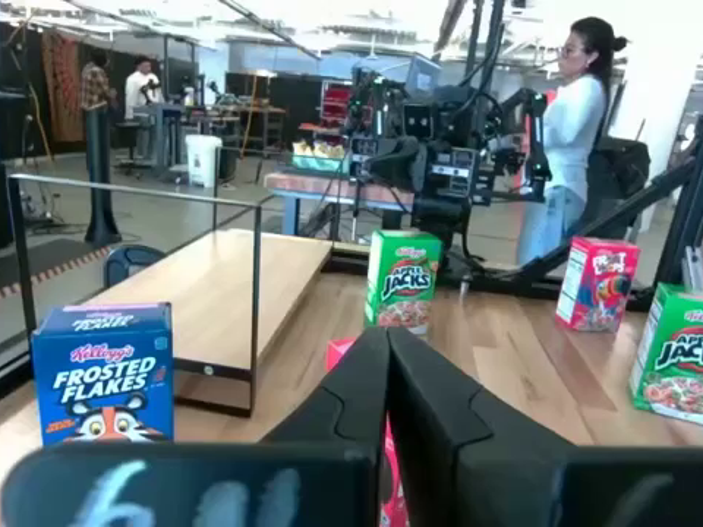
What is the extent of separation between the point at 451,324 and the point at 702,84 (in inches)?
179.62

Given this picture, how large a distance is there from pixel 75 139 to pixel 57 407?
192.68 inches

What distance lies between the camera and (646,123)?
13.355ft

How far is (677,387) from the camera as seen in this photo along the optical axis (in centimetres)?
44.9

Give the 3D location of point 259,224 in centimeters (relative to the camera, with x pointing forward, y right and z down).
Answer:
(35.8, -6.9, -2.9)

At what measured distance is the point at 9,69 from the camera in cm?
372.6

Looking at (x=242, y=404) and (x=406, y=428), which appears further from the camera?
(x=242, y=404)

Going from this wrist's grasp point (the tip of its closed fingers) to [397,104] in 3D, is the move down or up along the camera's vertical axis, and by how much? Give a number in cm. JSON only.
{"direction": "up", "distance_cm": 22.3}

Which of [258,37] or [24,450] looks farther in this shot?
[258,37]

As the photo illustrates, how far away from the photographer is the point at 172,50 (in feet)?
14.018

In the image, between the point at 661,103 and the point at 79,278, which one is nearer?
the point at 79,278

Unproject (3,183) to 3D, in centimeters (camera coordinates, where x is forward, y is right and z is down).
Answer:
(308.4, -229.7, -52.7)

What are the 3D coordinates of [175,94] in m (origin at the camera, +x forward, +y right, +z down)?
(4.391, -1.643, -1.573)

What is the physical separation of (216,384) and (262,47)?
435.4 cm

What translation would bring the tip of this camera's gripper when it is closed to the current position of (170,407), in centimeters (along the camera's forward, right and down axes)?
(18.1, -12.1, 6.9)

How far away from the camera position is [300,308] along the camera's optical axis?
2.062ft

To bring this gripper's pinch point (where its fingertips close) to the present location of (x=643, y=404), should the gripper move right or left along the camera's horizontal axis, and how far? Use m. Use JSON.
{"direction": "right", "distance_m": 0.279}

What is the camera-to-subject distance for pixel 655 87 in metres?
3.981

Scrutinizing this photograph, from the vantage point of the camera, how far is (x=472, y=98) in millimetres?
640

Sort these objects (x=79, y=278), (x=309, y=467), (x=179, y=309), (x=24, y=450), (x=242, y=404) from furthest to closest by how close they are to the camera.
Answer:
(x=79, y=278) → (x=179, y=309) → (x=242, y=404) → (x=24, y=450) → (x=309, y=467)

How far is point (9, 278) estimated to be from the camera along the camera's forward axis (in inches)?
106.86

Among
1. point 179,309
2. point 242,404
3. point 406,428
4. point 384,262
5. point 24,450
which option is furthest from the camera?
point 384,262

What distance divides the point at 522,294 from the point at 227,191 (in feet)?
13.068

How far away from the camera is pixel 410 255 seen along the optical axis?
0.528 meters

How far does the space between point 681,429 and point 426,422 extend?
1.608ft

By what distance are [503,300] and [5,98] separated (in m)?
3.947

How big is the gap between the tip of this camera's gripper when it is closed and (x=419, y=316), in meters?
0.457
